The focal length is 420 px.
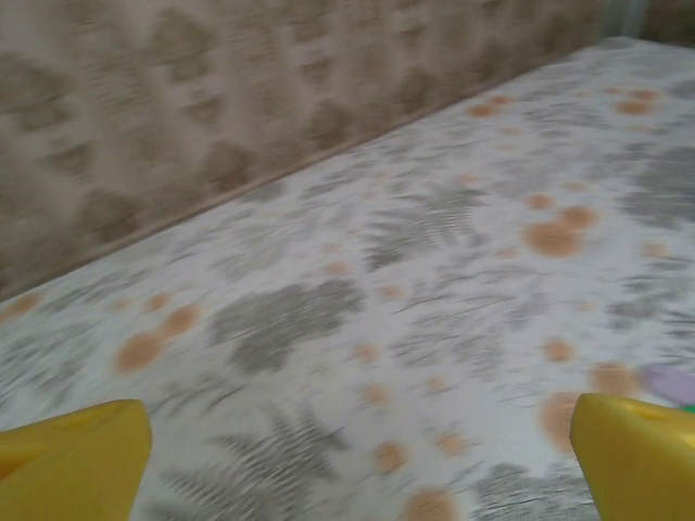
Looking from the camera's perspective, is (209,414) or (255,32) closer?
(209,414)

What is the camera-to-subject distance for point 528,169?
45.8 centimetres

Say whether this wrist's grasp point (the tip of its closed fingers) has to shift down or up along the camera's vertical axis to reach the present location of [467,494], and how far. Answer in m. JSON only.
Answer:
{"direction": "down", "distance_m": 0.098}

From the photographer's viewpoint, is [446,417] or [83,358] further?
[83,358]

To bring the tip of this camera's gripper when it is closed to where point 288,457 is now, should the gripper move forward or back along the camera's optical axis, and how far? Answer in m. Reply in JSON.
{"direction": "forward", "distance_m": 0.174}

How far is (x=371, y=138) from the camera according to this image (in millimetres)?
595

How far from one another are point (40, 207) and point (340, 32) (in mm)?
379

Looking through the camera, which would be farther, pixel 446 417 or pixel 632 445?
pixel 446 417

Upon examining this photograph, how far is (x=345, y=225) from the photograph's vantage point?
1.418ft

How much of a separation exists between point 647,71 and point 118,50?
26.36 inches

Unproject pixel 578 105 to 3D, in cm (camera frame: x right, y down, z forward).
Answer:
(29.5, -20.2, 54.6)

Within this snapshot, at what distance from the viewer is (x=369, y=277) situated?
0.374 m

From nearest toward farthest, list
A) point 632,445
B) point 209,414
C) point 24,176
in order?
point 632,445
point 209,414
point 24,176

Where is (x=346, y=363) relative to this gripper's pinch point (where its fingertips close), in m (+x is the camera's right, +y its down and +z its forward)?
(-0.005, 0.041, 0.219)

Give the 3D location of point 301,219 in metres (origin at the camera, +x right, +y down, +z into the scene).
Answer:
(-0.053, -0.044, 0.449)

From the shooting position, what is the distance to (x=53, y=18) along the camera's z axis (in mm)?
359

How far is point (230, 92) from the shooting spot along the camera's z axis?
46.6 centimetres

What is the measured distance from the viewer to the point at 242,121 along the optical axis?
0.489 m

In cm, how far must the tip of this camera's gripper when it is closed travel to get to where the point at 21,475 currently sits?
6.0

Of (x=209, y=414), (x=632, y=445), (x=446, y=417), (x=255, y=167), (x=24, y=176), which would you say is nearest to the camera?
(x=632, y=445)

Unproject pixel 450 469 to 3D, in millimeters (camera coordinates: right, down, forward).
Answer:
(59, 123, 249)

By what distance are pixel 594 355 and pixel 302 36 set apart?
1.414 feet

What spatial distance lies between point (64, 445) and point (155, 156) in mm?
447

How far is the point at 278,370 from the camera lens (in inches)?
12.45

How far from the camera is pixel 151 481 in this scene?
26.8 centimetres

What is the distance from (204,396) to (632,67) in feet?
2.312

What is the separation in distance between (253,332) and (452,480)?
0.185 m
